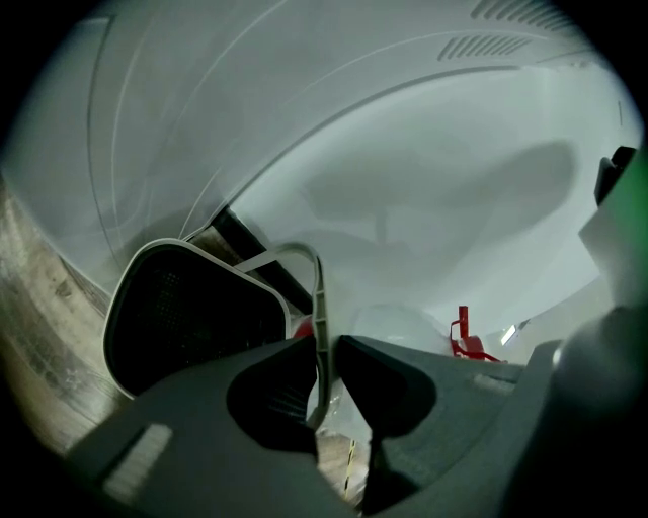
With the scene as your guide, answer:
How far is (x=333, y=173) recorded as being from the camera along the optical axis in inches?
9.44

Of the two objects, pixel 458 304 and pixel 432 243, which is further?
pixel 458 304

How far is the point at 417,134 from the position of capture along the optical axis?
0.571 ft

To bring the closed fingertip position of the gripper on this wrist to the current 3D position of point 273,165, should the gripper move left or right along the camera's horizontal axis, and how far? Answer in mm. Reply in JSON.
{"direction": "left", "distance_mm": 104}

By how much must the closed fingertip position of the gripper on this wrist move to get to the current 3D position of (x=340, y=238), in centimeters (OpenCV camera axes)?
(2.0, -9.9, 21.3)

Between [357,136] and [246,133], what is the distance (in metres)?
0.185

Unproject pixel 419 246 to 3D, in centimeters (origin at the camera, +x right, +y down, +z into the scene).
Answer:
(20.0, -2.9, 30.2)

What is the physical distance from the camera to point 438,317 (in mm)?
454

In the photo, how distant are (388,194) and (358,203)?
0.055m

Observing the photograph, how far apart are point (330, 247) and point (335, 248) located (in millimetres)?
12

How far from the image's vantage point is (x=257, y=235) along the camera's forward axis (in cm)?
35.1

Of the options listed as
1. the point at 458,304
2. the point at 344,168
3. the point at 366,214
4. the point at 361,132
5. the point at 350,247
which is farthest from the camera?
the point at 458,304

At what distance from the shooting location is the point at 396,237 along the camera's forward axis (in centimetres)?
29.9

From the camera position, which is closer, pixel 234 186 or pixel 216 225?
pixel 234 186

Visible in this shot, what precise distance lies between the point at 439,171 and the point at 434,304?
387 mm

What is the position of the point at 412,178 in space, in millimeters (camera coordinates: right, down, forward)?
(143, -137, 221)

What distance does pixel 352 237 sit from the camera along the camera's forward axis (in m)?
0.318

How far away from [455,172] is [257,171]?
0.352 m

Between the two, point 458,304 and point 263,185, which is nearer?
point 263,185

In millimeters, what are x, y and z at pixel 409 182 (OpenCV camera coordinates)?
(140, -132, 227)

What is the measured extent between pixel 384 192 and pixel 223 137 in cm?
31.0

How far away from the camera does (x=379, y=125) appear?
0.179 metres

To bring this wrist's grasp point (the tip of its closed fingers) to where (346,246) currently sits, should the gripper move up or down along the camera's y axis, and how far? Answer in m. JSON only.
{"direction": "up", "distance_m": 0.083}

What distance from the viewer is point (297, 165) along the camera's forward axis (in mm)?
237

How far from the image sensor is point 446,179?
8.16 inches

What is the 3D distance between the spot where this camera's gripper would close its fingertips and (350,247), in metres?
0.243

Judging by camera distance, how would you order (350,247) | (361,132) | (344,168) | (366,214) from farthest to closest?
(350,247)
(366,214)
(344,168)
(361,132)
